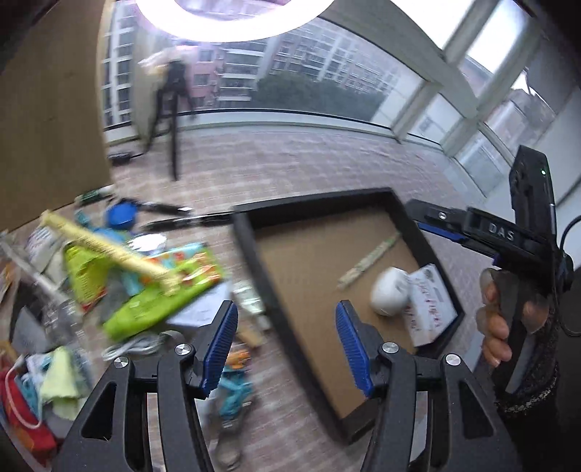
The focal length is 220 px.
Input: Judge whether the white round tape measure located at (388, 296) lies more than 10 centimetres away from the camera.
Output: yep
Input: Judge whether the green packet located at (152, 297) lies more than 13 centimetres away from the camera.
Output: yep
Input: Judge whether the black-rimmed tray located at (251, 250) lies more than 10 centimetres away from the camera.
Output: yep
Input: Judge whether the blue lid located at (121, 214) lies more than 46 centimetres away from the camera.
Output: nope
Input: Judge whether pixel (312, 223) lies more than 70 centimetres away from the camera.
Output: nope
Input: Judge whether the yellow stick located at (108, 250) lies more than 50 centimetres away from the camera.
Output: nope
